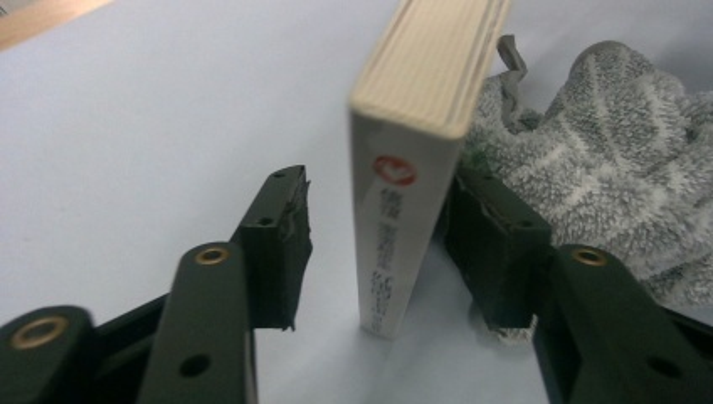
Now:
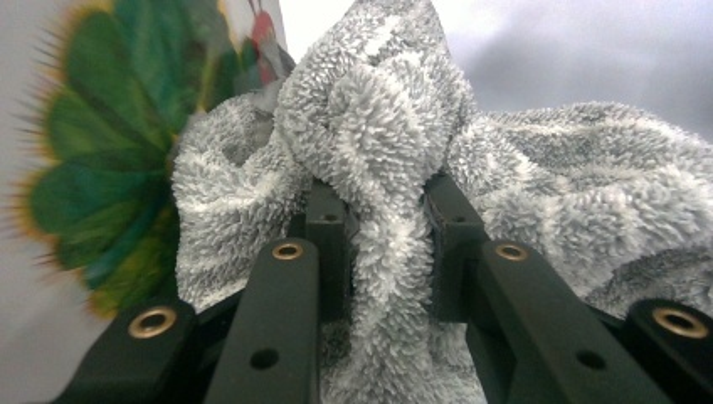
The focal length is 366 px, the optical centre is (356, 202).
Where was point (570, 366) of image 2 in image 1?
on the gripper
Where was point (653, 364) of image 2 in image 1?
on the gripper
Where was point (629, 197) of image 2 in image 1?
out of view
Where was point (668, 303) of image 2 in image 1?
on the gripper
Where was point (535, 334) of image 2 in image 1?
on the gripper
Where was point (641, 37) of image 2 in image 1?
out of view
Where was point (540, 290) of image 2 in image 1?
on the gripper
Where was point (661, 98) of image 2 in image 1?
out of view
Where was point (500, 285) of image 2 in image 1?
on the gripper
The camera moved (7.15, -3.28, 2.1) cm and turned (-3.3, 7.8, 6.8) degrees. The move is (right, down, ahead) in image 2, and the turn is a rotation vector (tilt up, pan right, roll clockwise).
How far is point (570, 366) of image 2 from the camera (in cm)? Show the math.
Match in image 1: it moves with the camera, so can't triangulate
Depth ≈ 5.0 cm
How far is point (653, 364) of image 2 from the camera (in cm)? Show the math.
Match in image 1: it moves with the camera, so can't triangulate
Depth ≈ 5.6 cm
